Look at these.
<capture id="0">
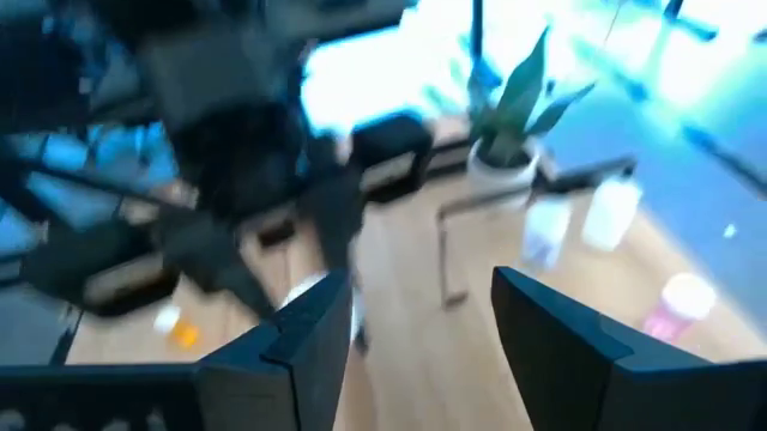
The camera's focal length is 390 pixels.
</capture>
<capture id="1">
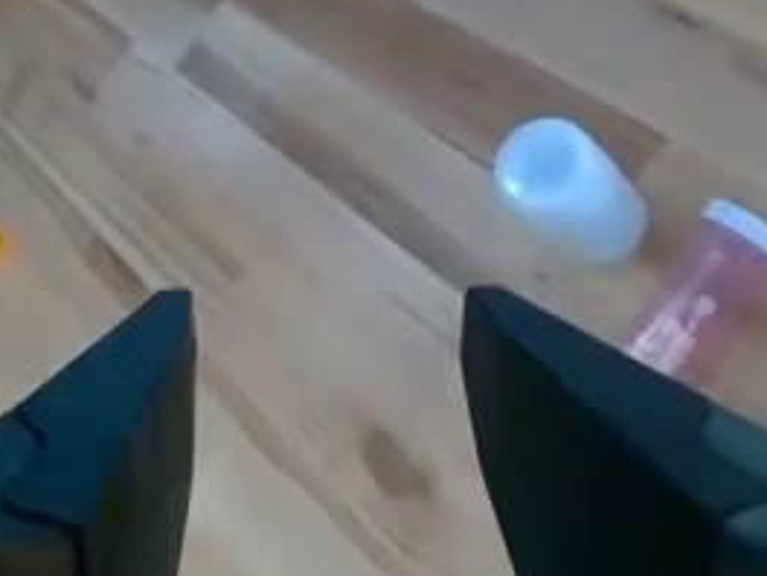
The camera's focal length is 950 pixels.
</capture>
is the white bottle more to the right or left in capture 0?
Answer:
Right.
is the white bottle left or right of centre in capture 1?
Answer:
Right.
